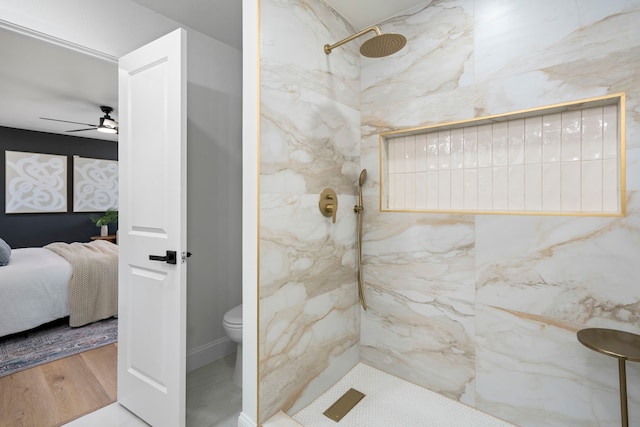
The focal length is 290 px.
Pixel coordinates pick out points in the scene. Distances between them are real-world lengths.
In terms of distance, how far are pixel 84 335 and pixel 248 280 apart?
8.02ft

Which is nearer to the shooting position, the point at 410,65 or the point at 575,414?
the point at 575,414

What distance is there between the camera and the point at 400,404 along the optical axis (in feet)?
5.56

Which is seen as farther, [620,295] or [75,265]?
[75,265]

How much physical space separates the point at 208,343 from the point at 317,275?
120 centimetres

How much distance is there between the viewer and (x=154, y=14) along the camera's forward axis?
1.97 metres

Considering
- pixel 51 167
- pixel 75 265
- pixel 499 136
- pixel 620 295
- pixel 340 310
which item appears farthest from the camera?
pixel 51 167

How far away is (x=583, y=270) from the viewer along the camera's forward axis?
136cm

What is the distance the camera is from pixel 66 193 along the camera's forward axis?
5469 millimetres

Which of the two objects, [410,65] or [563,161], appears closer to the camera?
[563,161]

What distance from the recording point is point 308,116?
5.51 ft

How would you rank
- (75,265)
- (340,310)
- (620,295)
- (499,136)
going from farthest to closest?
(75,265)
(340,310)
(499,136)
(620,295)

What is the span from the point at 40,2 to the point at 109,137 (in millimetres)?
5060

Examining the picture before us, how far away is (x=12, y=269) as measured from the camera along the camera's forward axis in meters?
2.80

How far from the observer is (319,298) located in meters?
1.78

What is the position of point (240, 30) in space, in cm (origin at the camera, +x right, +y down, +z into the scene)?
(-60, -138, 222)

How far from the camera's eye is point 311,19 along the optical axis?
5.57ft

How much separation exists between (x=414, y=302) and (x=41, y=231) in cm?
654

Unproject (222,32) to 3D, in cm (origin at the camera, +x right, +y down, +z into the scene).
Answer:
(-74, -137, 223)

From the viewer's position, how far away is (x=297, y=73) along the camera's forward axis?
5.27 ft

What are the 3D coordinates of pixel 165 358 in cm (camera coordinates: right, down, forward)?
(-81, 76, 154)

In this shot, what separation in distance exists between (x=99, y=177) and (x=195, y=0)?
5414mm

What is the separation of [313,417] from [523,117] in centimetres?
196
